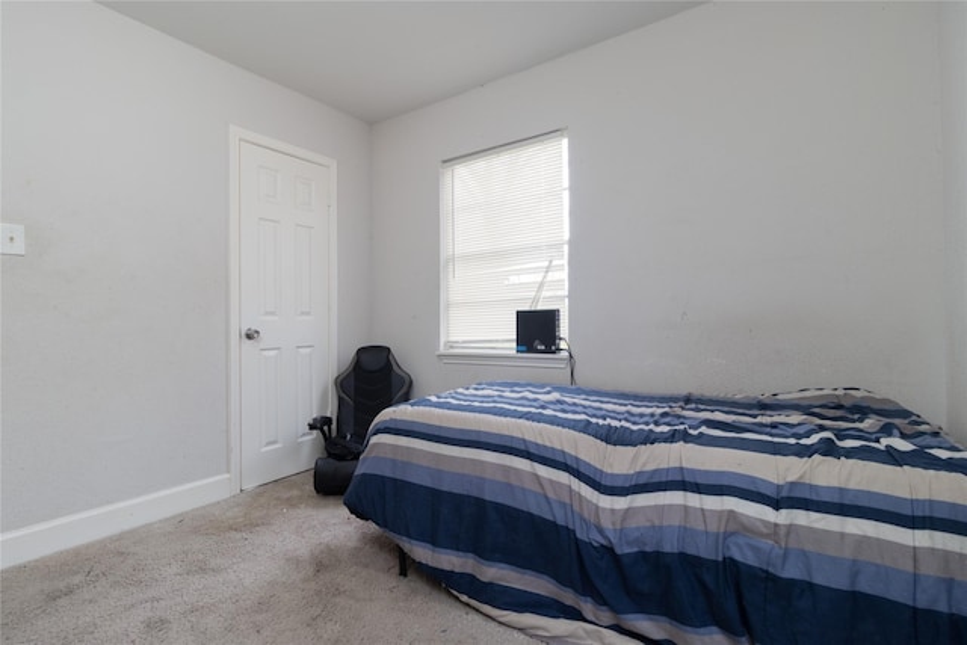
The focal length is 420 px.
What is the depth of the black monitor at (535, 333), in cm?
256.6
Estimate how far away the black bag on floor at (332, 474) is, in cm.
243.9
